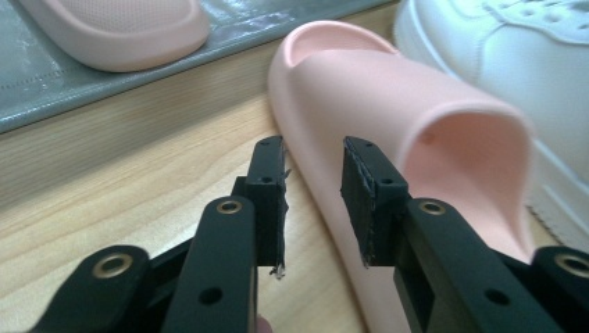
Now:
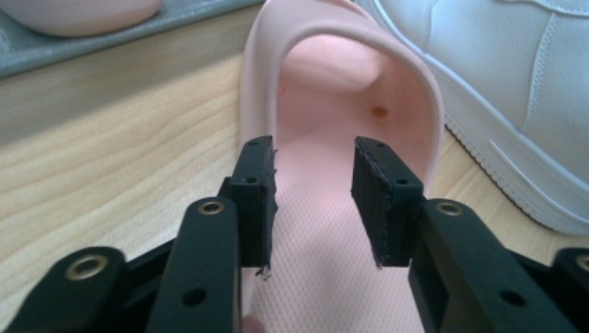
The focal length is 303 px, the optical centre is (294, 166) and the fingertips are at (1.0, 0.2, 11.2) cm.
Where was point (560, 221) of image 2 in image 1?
out of view
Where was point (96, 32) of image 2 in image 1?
[146, 67]
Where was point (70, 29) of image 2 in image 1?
[122, 66]
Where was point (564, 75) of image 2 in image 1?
out of view
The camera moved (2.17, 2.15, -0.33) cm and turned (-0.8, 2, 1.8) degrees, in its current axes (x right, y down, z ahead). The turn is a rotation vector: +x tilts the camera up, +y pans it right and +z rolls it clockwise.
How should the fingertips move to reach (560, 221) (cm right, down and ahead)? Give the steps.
Same point in image 1: out of view, so can't triangulate
Estimated depth ≈ 18.4 cm
Right of the camera ≈ 16.4 cm
Down from the camera ≈ 3.4 cm
From the fingertips = (right, down, depth) - fingertips = (16.4, 3.4, 18.4) - (1.0, 0.2, 11.2) = (15.4, 3.2, 7.2) cm
Between the fingers? no
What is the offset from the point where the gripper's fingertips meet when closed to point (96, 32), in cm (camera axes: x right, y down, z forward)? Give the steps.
Same point in image 1: (146, 67)
Lens distortion: small
Without the rotation = (146, 67) rotated by (0.8, -2, -1.8) degrees = (129, 65)
Shift in x = 129 - 96 = 33 px
Pixels from centre = 129 - 294 = -165 px
Depth = (focal length * move right - pixels from centre * move ahead) / shift = (303 * 2.17 - (-165) * (-0.33)) / 33 = (657.51 - 54.45) / 33 = 603.06 / 33 = 18.3 cm
Right of the camera ≈ -12.1 cm
Down from the camera ≈ -8.2 cm
From the fingertips = (right, down, depth) - fingertips = (-12.1, -8.2, 18.3) - (1.0, 0.2, 11.2) = (-13.1, -8.4, 7.1) cm
Between the fingers? no
